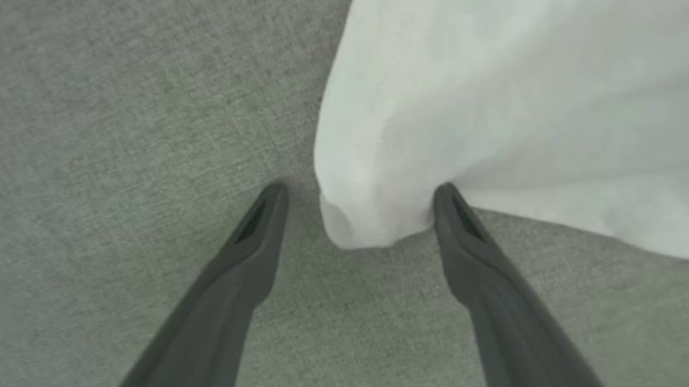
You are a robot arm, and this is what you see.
<question>Less than 5 cm between the lens and pixel (372, 186)?
Options: Yes | No</question>
<answer>No</answer>
<question>From this vantage point, how far off is pixel (670, 218)?
Options: 2.2 cm | 4.5 cm | 9.1 cm | 18.4 cm</question>
<answer>9.1 cm</answer>
<question>Find the real distance, not the image one, between pixel (233, 136) and pixel (395, 62).
Options: 4.7 cm | 2.1 cm | 1.5 cm | 3.2 cm</question>
<answer>4.7 cm</answer>
<question>need distance pixel (596, 258) to pixel (372, 186)
Options: 4.0 cm | 6.6 cm</question>
<answer>6.6 cm</answer>
<question>How much more distant from the viewpoint is pixel (442, 292) than pixel (395, 62)?</question>
<answer>2.1 cm.</answer>
